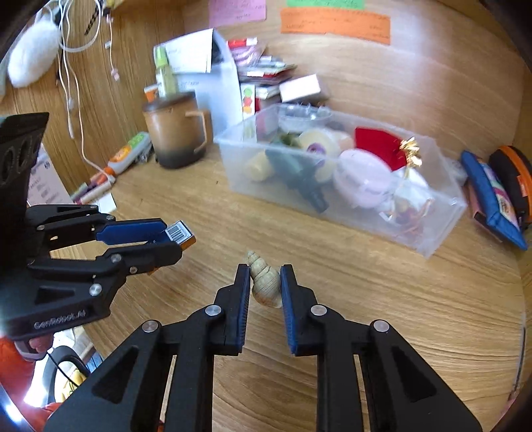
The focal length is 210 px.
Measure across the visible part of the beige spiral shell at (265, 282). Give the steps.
Real size ≈ 3.1 cm
Opposite edges: (262, 258), (269, 307)
Size in the image = √((269 - 262)² + (307 - 258)²) = 49 px
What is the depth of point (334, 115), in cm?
26.3
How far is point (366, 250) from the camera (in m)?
0.183
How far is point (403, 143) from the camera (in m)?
0.194
